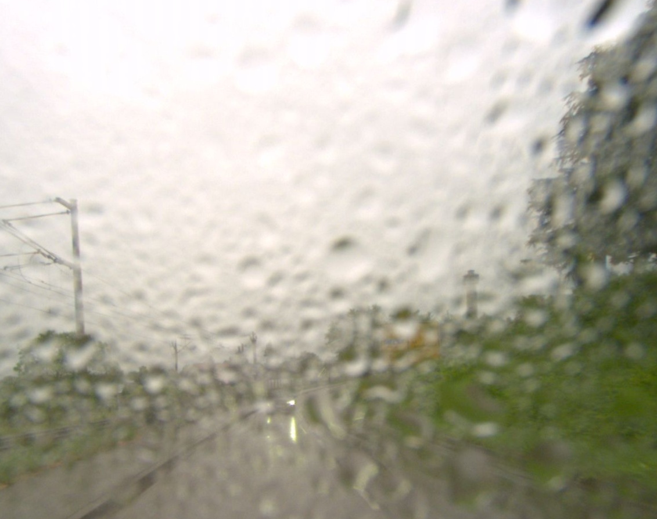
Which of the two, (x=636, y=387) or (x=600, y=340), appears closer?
(x=636, y=387)

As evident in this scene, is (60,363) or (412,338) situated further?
(60,363)

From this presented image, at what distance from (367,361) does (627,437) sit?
4703 centimetres

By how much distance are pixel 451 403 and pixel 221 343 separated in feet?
113

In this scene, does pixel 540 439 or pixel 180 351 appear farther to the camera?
pixel 180 351

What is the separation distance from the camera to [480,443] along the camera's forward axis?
12.2 m

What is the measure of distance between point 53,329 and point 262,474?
64218 millimetres

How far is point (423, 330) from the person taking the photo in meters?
29.5

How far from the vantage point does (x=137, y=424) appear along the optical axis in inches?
607

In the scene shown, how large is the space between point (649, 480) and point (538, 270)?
31.1 meters

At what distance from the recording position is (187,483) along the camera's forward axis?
8.31 meters

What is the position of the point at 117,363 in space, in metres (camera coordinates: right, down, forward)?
(-28.73, 13.66, 68.17)

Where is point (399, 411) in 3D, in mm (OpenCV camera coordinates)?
(3060, 6599, 22755)

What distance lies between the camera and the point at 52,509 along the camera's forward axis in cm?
589

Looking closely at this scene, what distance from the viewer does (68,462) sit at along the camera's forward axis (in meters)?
9.44

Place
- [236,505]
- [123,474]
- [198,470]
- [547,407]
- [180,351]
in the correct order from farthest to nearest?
1. [180,351]
2. [547,407]
3. [198,470]
4. [123,474]
5. [236,505]

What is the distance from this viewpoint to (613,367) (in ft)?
40.4

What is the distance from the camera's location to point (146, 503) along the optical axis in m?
6.94

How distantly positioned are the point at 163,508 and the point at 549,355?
865 inches

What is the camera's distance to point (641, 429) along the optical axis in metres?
8.80

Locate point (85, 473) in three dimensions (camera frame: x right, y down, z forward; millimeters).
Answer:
(-4478, 3807, 8685)

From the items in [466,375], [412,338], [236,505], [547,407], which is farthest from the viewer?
[412,338]

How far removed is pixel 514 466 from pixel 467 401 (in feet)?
21.2
